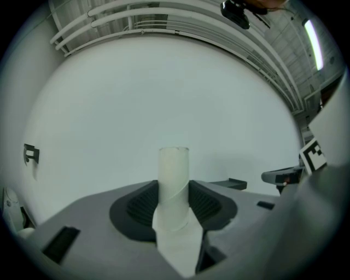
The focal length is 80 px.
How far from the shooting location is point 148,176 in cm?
24.2

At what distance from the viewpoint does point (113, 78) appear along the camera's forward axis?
0.325 metres

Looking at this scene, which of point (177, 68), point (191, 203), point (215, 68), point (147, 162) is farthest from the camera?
point (215, 68)

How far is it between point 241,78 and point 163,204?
0.964 meters

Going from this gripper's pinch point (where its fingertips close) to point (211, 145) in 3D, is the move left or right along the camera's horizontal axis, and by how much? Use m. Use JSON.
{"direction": "right", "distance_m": 0.134}

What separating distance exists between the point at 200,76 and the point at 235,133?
386mm

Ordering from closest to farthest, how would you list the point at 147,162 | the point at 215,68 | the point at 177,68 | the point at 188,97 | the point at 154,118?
the point at 147,162 < the point at 154,118 < the point at 188,97 < the point at 177,68 < the point at 215,68

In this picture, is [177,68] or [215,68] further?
[215,68]

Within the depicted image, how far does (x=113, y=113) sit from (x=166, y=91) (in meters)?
0.243

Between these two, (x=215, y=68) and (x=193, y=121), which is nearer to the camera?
(x=193, y=121)

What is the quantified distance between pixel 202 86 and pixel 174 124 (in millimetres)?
279

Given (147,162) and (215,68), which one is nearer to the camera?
(147,162)

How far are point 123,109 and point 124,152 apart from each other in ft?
0.574

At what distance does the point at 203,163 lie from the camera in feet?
0.916

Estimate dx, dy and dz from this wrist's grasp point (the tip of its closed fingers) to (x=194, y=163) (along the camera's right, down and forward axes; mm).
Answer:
(57, 28, 165)

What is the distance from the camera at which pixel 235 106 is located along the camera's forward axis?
391mm

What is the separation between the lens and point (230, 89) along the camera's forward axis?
432mm

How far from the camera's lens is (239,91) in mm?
447

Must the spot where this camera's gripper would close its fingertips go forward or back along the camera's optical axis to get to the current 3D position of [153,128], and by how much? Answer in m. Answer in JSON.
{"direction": "forward", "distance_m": 0.175}

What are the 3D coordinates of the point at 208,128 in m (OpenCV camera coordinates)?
(0.136, -0.045, 0.318)

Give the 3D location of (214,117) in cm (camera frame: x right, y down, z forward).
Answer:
(17.3, -9.7, 33.8)

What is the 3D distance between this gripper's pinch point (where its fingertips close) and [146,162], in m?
0.174

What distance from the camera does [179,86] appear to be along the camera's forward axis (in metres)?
0.360

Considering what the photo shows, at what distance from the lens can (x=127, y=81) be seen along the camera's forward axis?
32.8cm

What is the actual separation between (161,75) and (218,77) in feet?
1.285

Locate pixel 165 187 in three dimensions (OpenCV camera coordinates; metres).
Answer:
(-0.013, 0.064, 0.101)

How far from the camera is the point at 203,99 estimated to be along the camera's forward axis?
1.176 feet
